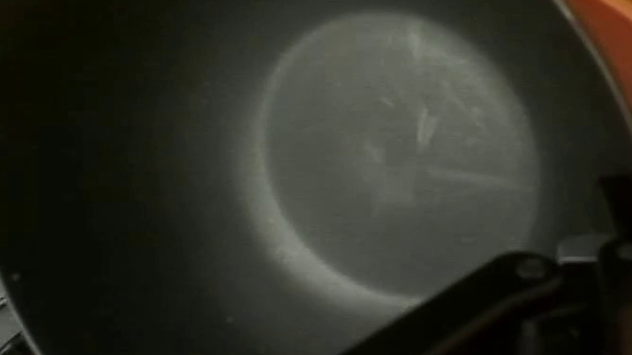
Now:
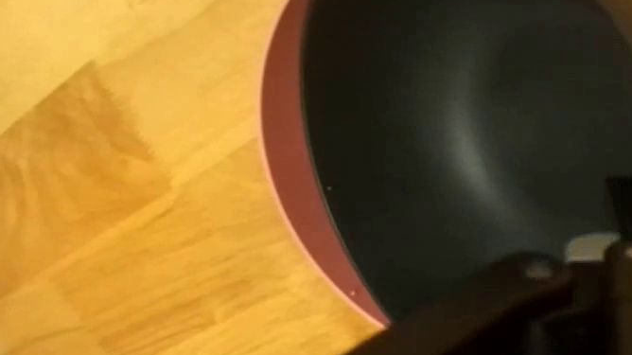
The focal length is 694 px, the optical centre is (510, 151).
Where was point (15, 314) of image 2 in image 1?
hidden
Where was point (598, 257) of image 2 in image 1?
on the gripper
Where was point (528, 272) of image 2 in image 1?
on the gripper
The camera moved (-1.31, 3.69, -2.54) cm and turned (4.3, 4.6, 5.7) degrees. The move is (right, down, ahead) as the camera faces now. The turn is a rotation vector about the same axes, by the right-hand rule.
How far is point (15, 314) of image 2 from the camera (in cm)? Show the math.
Same point in image 1: hidden, so can't triangulate
Estimated depth ≈ 45.5 cm
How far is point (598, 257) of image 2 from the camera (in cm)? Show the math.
Same point in image 1: it moves with the camera, so can't triangulate
Estimated depth ≈ 13.6 cm
